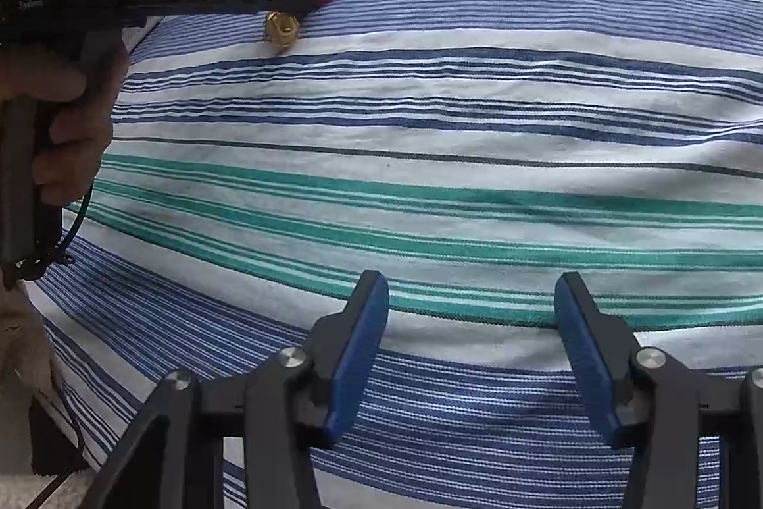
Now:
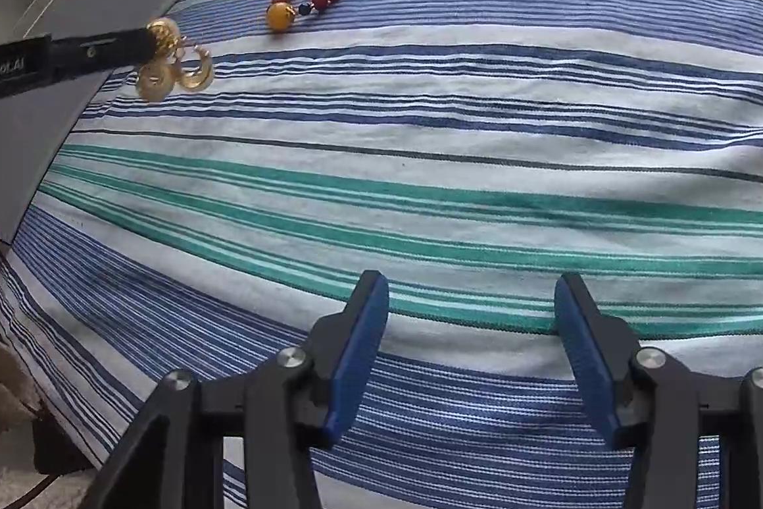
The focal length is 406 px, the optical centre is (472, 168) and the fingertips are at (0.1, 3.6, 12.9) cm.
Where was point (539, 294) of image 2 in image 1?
[520, 287]
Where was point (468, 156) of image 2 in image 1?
[451, 155]
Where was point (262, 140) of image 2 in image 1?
[254, 144]
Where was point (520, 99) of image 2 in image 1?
[501, 100]
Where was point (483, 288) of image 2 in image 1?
[466, 282]
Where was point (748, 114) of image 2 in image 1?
[727, 110]
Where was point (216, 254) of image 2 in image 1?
[212, 254]
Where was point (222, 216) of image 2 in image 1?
[216, 218]
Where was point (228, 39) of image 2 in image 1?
[220, 46]
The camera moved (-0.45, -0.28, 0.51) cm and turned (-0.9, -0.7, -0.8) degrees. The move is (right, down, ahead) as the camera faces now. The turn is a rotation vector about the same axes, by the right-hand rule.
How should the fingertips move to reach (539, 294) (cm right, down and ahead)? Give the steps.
Match in image 1: (520, 287)
Lens distortion: small
Without the rotation = (520, 287) rotated by (0.9, 0.7, 0.8) degrees = (523, 281)
Disparity in x = 523 - 539 = -16 px
Pixels from centre = 523 - 472 = 51 px
Depth = (focal length * move right - pixels from centre * move ahead) / disparity = (406 * (-0.45) - 51 * 0.51) / (-16) = (-182.7 - 26.01) / (-16) = -208.71 / (-16) = 13.0 cm
Right of the camera ≈ 2.3 cm
Down from the camera ≈ 4.3 cm
Offset = (right, down, depth) - fingertips = (2.3, 4.3, 13.0) - (0.1, 3.6, 12.9) = (2.2, 0.7, 0.1) cm
Between the fingers? maybe
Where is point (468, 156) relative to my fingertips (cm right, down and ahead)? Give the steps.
Match in image 1: (451, 155)
Lens distortion: small
Without the rotation = (451, 155) rotated by (0.9, 0.7, 0.8) degrees = (456, 148)
Disparity in x = 456 - 468 = -12 px
Pixels from centre = 456 - 472 = -16 px
Depth = (focal length * move right - pixels from centre * move ahead) / disparity = (406 * (-0.45) - (-16) * 0.51) / (-12) = (-182.7 - (-8.16)) / (-12) = -174.54 / (-12) = 14.5 cm
Right of the camera = (x - centre x) * depth / focal length = (468 - 472) * 14.5 / 406 = -0.1 cm
Down from the camera = (y - centre y) * depth / focal length = (156 - 168) * 14.5 / 406 = -0.4 cm
Offset = (right, down, depth) - fingertips = (-0.1, -0.4, 14.5) - (0.1, 3.6, 12.9) = (-0.2, -4.0, 1.6) cm
Between the fingers? no
